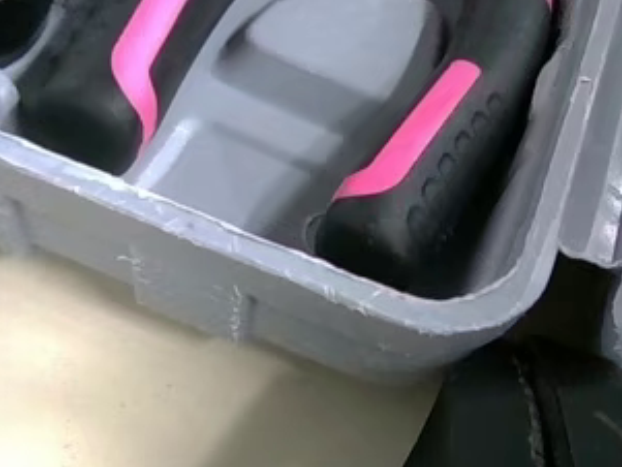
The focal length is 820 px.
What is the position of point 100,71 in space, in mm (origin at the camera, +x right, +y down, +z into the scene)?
(-22, -17, 92)

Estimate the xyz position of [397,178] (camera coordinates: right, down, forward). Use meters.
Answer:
(0.009, -0.006, 0.087)

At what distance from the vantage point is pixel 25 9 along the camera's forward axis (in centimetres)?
10.1

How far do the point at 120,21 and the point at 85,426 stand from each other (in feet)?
0.144

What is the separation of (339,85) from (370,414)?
0.041 meters

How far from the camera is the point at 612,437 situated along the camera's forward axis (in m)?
0.067

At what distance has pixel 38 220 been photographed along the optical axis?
3.47 inches

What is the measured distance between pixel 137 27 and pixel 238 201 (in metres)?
0.022

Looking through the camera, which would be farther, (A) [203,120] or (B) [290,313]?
(A) [203,120]

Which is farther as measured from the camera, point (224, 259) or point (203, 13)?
point (203, 13)

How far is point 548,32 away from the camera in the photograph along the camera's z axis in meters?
0.109

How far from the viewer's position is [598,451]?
0.213ft

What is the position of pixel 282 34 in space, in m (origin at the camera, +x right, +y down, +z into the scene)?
(-0.003, -0.025, 0.107)

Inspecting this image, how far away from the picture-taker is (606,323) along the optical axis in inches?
3.10

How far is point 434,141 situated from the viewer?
0.091 metres

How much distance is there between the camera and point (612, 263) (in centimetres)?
8.0

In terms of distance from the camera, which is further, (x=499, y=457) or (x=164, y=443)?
(x=164, y=443)

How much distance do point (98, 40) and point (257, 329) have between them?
3.6cm

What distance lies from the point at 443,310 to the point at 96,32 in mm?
50

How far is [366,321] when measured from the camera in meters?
0.076
